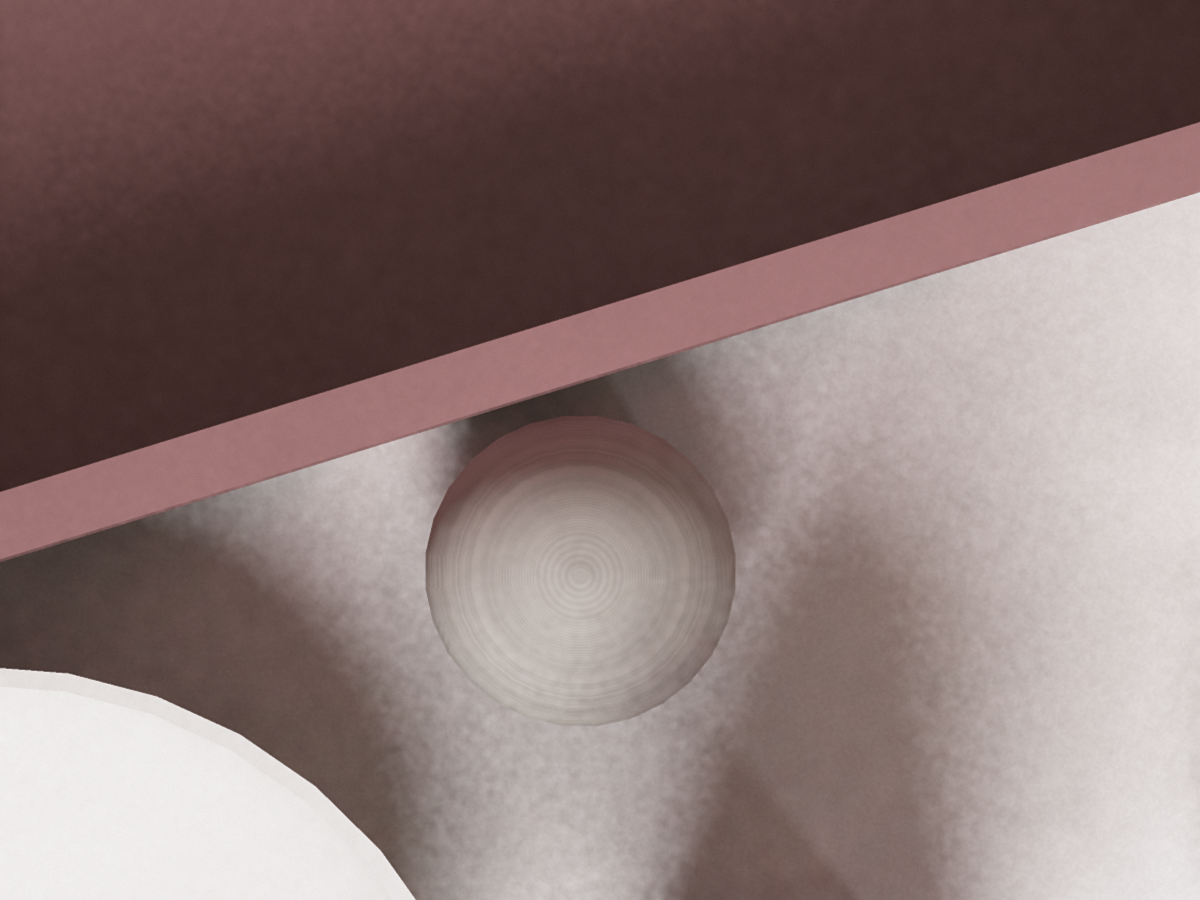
depth at the ball near (580, 571):
75 cm
point (706, 255) to point (817, 76) straight line:
4 cm
dist point (1045, 32) to the ball near (580, 571):
13 cm
straight-line distance point (621, 314) to point (949, 123):
10 cm
